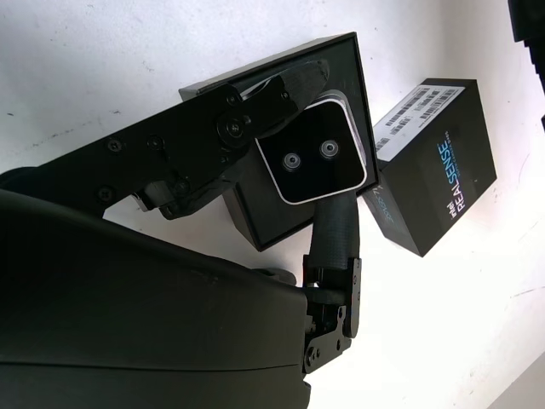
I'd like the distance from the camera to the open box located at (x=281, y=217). Approximately 17.8 cm.
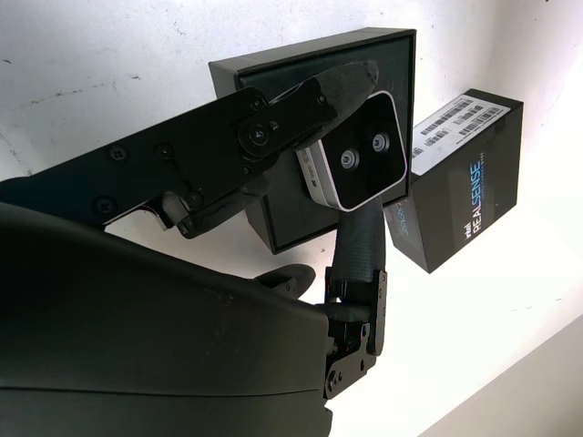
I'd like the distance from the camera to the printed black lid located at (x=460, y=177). Approximately 22.3 cm.
